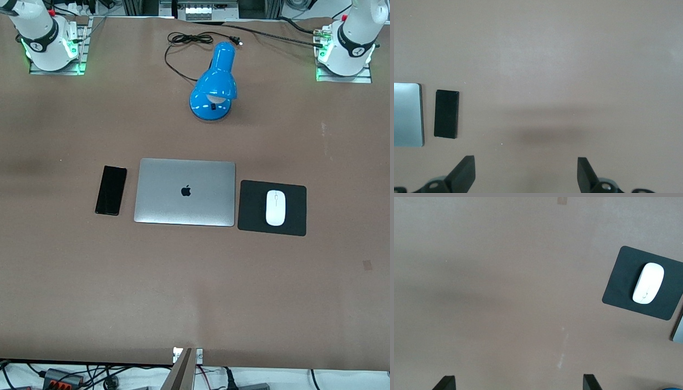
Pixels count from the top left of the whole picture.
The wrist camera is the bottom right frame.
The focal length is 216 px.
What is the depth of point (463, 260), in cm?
58.1
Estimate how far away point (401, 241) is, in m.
0.573
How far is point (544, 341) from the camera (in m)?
0.639
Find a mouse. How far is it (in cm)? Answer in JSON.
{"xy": [648, 282], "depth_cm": 55.2}
